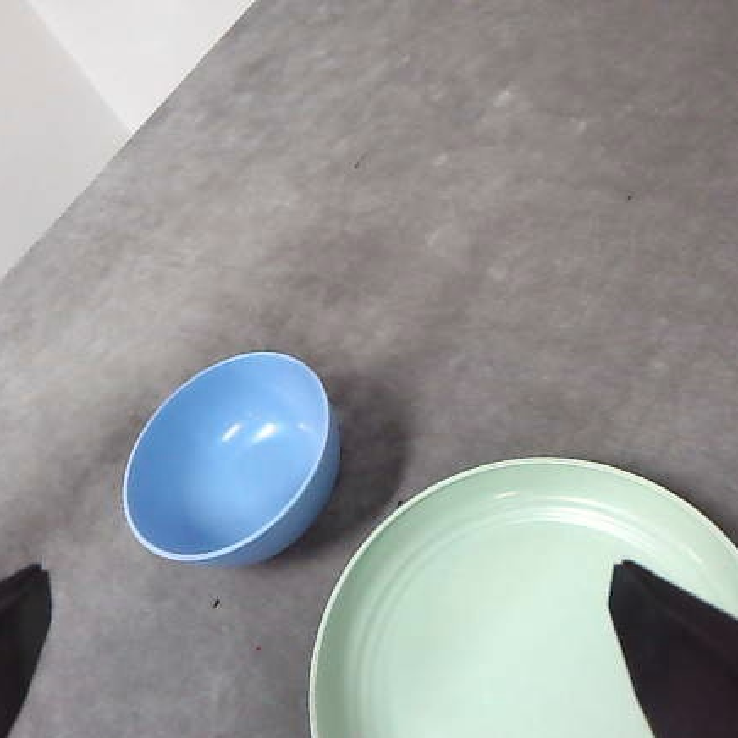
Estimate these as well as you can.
### Of the right or left border of the picture, which does the bowl near <232, 469> sit away from?
right

### When the bowl near <232, 469> is dragged toward the photo's centre, which side of it leads, left or right?
right

